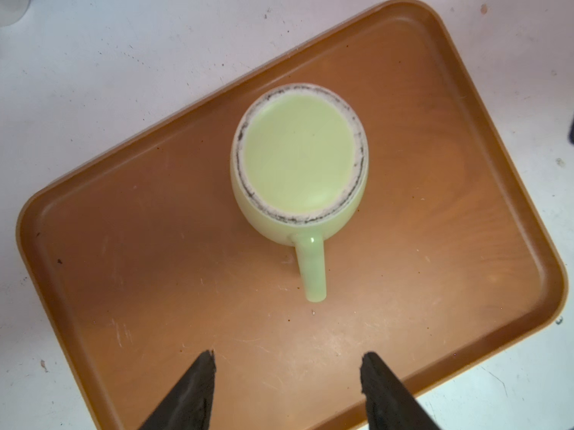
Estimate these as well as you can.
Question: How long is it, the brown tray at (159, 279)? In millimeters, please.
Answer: About 382 millimeters, I think.

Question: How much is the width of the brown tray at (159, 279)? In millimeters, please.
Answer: 265 millimeters, roughly.

